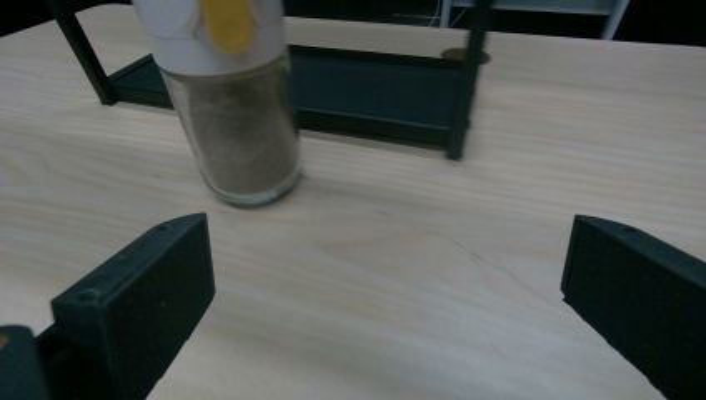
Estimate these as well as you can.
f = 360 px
Input: Who's farther from the camera here, the spot at (87, 177) or the spot at (478, 289)?
Output: The spot at (87, 177).
Input: Who's farther from the camera here, the spot at (79, 152) or the spot at (357, 189)?
Output: The spot at (79, 152).
Input: What's the depth to the spot at (313, 250)? Round it.
Output: 27 centimetres.
Input: Please tell me the depth of the spot at (408, 247) as seen from the camera. Round it.
Output: 26 centimetres.
Input: Estimate how far from the lens the spot at (517, 225) is. Round it.
Output: 28 centimetres.
Input: Distance of the spot at (313, 250) relative to the spot at (87, 177)? Round it.
Output: 24 centimetres.
Input: If you measured straight from the spot at (408, 247) to the spot at (478, 289) with a ruler, what would you get? Round it.
Output: 6 centimetres.
